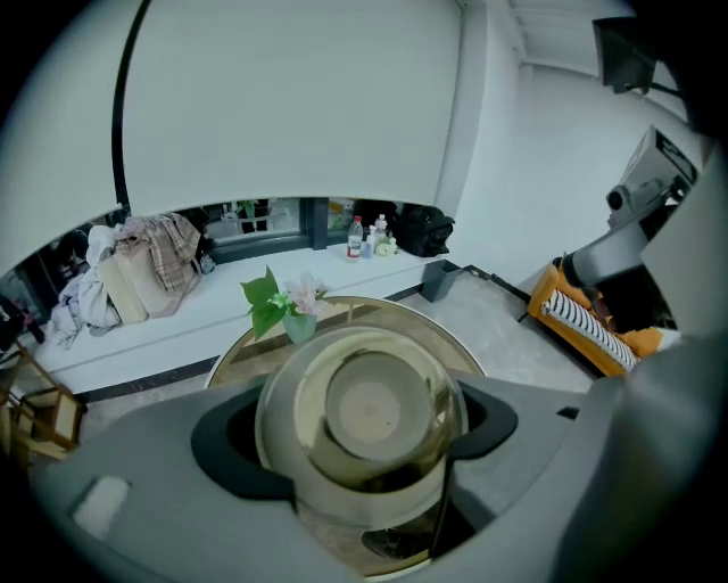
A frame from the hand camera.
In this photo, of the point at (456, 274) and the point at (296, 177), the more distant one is the point at (456, 274).
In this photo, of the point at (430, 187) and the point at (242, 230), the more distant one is the point at (430, 187).
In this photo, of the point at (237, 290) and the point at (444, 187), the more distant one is the point at (444, 187).
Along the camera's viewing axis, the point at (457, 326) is 112.3 centimetres out.
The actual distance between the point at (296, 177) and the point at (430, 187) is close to 94.6 centimetres.
